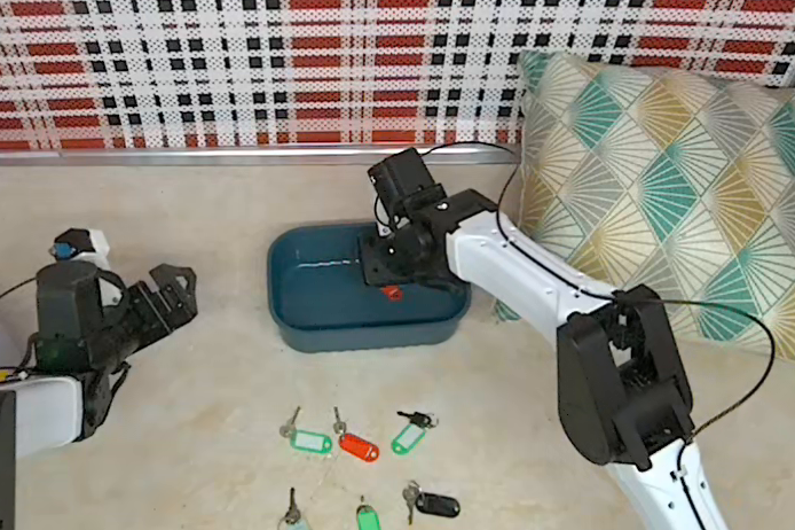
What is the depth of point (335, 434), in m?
0.958
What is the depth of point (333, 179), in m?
1.237
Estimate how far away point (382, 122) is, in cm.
127.9
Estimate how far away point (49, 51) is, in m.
1.152
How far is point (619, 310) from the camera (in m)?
0.689
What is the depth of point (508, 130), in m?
1.281
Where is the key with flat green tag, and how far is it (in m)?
(314, 443), 0.952 m
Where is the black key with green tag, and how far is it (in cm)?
(409, 436), 95.7 cm
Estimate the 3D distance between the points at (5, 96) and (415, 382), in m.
0.717
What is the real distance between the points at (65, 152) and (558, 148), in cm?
73.7
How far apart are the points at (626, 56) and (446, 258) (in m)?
0.533
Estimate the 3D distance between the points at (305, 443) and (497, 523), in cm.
22.6
